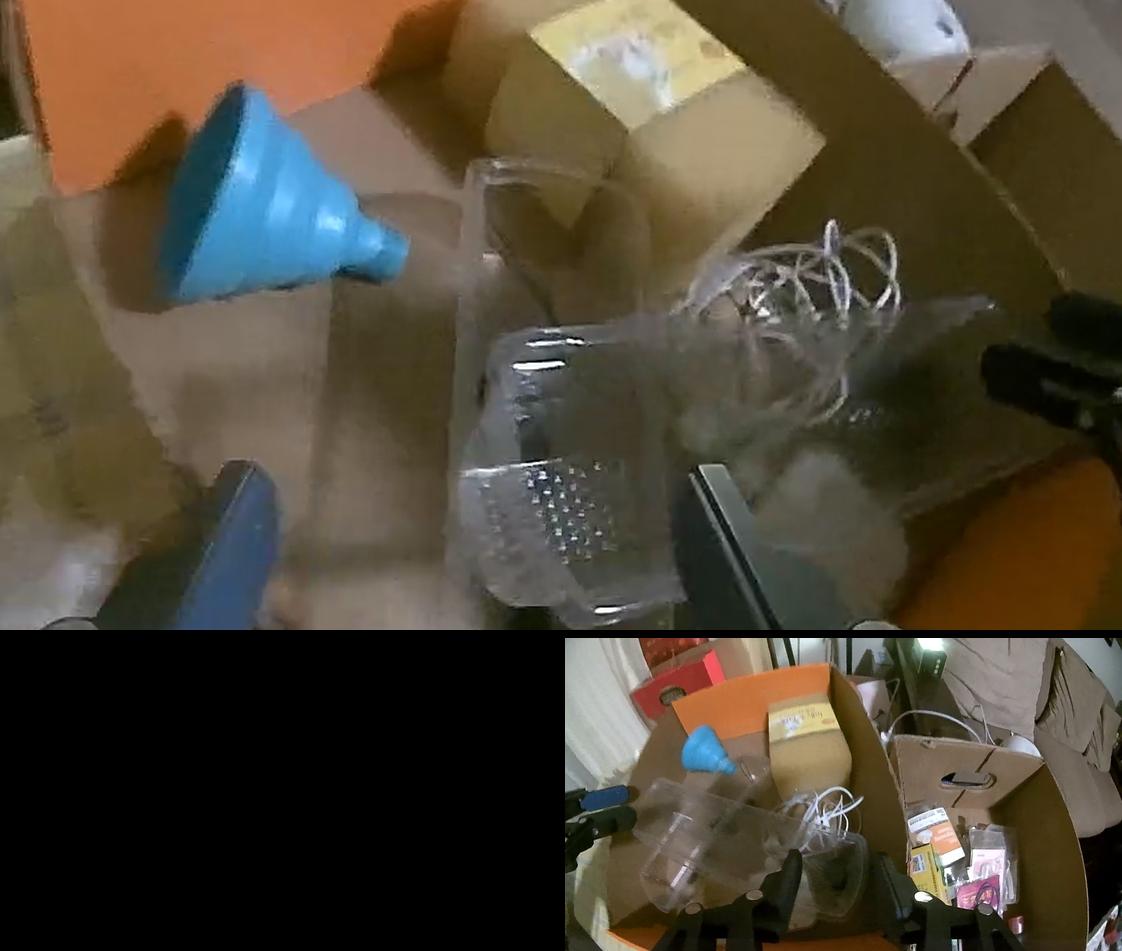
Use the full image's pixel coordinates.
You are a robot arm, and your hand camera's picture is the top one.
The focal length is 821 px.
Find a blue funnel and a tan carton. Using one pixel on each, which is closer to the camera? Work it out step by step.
Blue funnel: at (268, 203), depth: about 21.5 cm
Tan carton: at (638, 96), depth: about 25.4 cm
Comparison: 21.5 < 25.4
Answer: blue funnel
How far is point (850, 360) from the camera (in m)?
0.236
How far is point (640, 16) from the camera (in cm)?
27.8
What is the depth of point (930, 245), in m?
0.262
